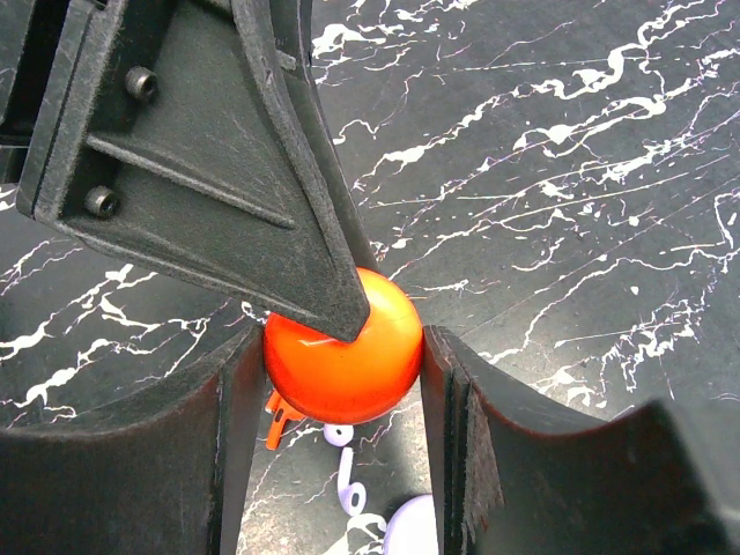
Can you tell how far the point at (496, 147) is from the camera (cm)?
31.7 cm.

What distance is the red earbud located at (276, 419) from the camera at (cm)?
I'd estimate 24.2 cm.

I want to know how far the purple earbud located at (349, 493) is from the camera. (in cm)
The purple earbud located at (349, 493) sits about 23.4 cm away.

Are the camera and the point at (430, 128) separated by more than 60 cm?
No

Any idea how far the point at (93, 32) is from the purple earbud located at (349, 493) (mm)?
It's about 219 mm.

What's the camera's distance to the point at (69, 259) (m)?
Close to 0.290 m.

